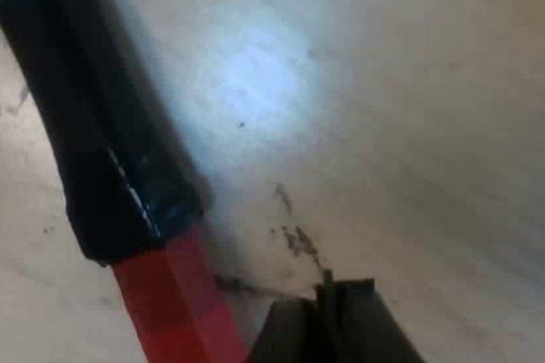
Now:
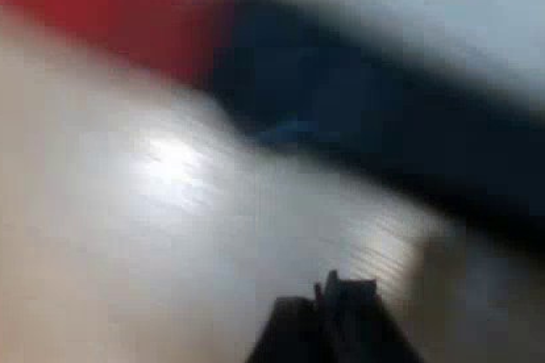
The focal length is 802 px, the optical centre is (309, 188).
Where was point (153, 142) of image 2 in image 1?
out of view
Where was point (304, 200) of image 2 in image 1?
out of view
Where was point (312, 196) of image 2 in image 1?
out of view
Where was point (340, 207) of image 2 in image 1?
out of view
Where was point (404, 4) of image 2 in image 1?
out of view
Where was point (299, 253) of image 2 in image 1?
out of view
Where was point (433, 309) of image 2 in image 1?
out of view
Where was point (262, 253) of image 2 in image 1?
out of view
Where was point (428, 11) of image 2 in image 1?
out of view
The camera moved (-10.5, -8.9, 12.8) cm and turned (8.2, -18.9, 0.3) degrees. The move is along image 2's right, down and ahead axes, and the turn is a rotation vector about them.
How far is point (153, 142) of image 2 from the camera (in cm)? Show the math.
Match in image 1: out of view, so can't triangulate
Estimated depth: about 16.0 cm
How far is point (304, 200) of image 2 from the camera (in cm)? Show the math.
Match in image 1: out of view, so can't triangulate
Estimated depth: about 14.9 cm
